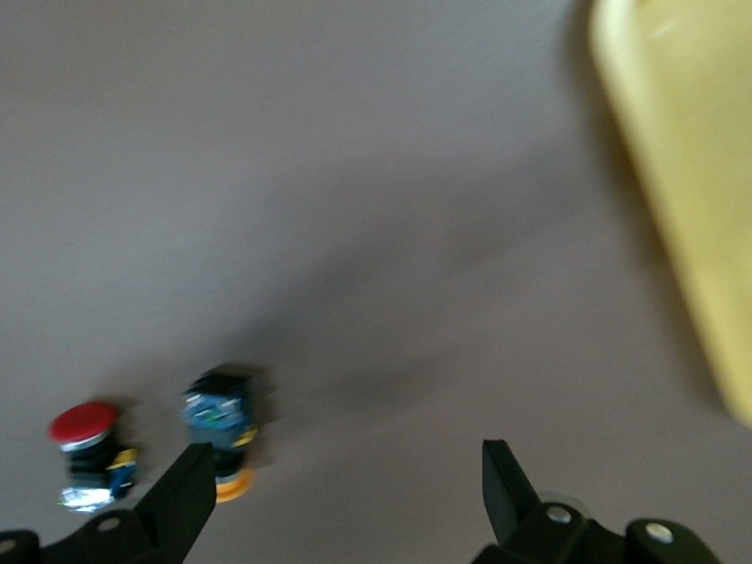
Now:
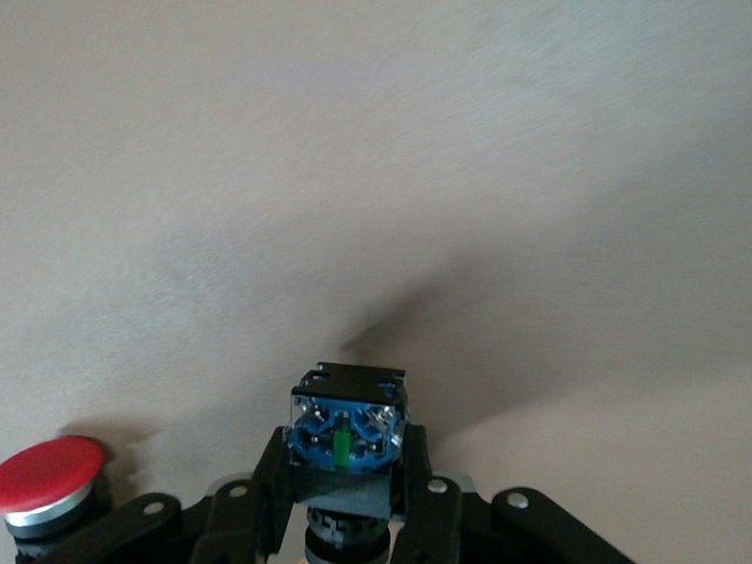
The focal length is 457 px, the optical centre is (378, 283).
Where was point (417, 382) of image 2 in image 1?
[289, 376]
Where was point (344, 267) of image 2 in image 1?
[244, 313]
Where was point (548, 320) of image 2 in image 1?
[357, 345]
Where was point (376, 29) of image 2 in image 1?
[251, 188]
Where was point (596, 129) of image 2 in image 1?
[373, 245]
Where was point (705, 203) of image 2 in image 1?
[435, 286]
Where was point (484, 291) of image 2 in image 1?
[321, 329]
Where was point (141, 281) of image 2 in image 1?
[130, 316]
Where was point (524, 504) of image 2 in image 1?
on the gripper
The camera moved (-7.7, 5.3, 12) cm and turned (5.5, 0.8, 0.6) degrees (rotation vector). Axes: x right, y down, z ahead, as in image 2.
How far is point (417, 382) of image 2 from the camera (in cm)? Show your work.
In image 1: (289, 376)
Lens distortion: small
With the camera's turn undone = (289, 376) rotated by (-5.5, -0.8, -0.6) degrees = (281, 424)
Parallax in x = 281 - 417 = -136 px
Pixels from centre = 281 - 378 = -97 px
Depth = (focal length × move right - pixels from centre × move ahead) / parallax = (457 × (-7.7) - (-97) × 12) / (-136) = (-3518.9 - (-1164)) / (-136) = -2354.9 / (-136) = 17.3 cm
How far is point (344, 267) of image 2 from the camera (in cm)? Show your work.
In image 1: (244, 313)
Lens distortion: small
With the camera's turn undone = (244, 313) rotated by (-5.5, -0.8, -0.6) degrees = (236, 359)
Parallax in x = 236 - 344 = -108 px
Pixels from centre = 236 - 378 = -142 px
Depth = (focal length × move right - pixels from centre × move ahead) / parallax = (457 × (-7.7) - (-142) × 12) / (-108) = (-3518.9 - (-1704)) / (-108) = -1814.9 / (-108) = 16.8 cm
